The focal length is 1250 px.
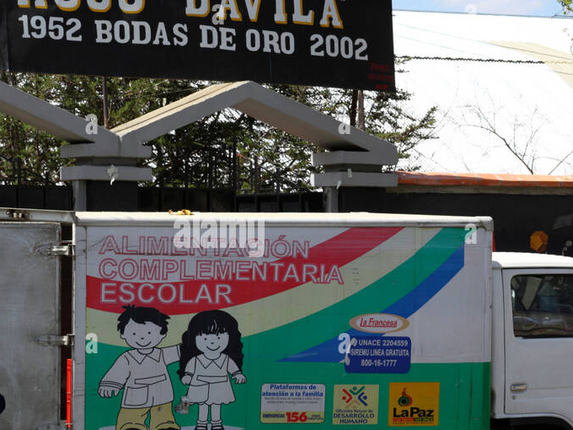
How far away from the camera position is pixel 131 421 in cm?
945

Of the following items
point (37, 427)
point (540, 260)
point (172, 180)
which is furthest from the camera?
point (172, 180)

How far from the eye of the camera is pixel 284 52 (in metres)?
14.9

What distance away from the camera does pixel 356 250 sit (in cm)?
1029

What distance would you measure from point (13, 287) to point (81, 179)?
13.1 ft

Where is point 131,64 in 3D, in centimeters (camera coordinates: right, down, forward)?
(-173, -169, 1408)

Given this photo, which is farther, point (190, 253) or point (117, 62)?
point (117, 62)

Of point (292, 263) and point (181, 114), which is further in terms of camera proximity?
point (181, 114)

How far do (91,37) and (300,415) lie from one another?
577 cm

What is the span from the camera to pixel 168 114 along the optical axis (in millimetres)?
13885

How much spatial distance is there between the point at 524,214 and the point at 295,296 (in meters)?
6.32

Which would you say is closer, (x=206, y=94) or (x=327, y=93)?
(x=206, y=94)

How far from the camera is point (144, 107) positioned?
20.2m

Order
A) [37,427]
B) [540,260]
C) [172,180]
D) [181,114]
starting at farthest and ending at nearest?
[172,180]
[181,114]
[540,260]
[37,427]

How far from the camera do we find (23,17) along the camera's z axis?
13.7 m

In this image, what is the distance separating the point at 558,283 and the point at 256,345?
2.98 m

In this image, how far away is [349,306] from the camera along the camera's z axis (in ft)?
33.5

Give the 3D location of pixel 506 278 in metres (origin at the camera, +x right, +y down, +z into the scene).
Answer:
(1.90, 0.55, 10.98)

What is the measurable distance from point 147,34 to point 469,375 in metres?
5.80

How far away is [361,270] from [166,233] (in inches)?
66.0

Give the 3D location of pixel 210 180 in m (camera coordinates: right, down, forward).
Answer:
(-0.90, -0.40, 14.74)

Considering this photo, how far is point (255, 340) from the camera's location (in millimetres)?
9903

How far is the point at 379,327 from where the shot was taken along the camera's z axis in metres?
10.3
